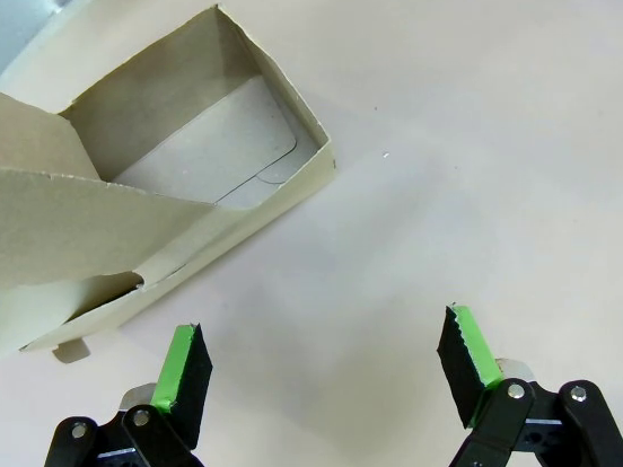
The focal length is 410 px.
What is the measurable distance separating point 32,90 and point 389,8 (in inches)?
11.61

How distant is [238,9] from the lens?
0.257 meters

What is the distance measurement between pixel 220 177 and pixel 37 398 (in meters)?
0.242

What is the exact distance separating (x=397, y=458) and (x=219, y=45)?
0.269m

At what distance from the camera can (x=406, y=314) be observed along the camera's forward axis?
23.6 centimetres

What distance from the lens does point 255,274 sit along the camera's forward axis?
0.812 ft

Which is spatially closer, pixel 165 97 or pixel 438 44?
pixel 165 97

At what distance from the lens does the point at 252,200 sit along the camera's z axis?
0.816 ft

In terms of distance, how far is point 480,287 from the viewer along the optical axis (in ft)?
0.757

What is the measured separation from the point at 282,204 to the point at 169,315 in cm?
10.8

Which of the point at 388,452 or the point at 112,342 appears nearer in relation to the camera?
the point at 388,452

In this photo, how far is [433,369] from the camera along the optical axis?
0.761ft

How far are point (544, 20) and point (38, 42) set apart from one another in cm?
41.4

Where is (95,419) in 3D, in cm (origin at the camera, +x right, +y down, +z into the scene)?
(-16.3, 14.2, 25.8)

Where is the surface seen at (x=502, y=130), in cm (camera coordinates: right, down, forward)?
(12.0, -6.4, 23.2)

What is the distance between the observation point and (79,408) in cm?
26.0

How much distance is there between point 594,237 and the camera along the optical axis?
222 mm

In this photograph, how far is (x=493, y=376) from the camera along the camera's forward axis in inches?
3.74

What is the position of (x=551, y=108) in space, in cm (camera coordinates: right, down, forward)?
(15.8, -8.1, 22.8)

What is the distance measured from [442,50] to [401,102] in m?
0.048
